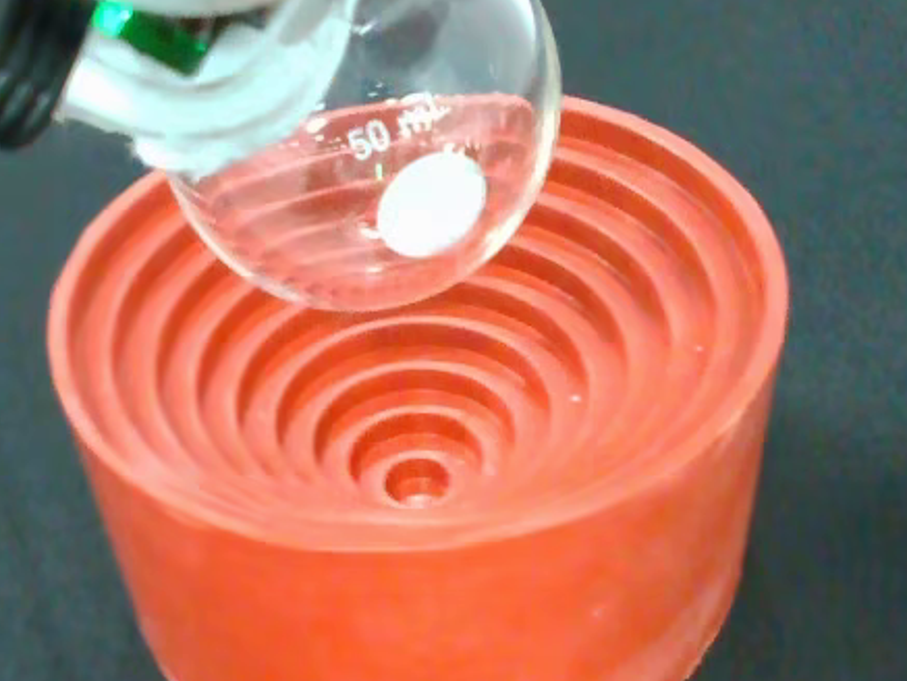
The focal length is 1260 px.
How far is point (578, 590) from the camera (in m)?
0.143
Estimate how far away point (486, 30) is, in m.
0.142
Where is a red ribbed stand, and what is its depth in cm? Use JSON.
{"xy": [428, 540], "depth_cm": 13.4}
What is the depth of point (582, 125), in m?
0.184
